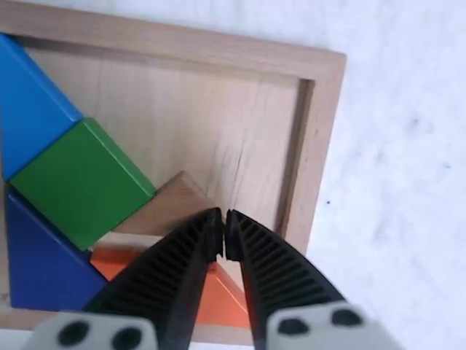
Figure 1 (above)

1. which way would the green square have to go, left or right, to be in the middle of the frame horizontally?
right
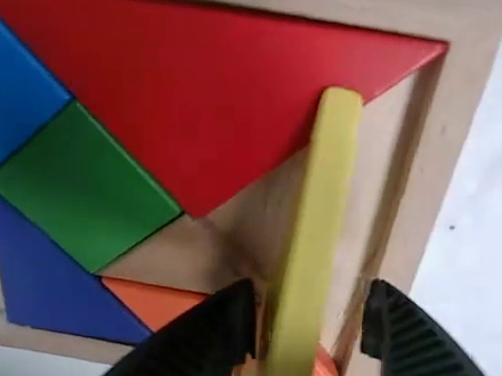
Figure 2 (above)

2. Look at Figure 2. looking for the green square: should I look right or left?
left
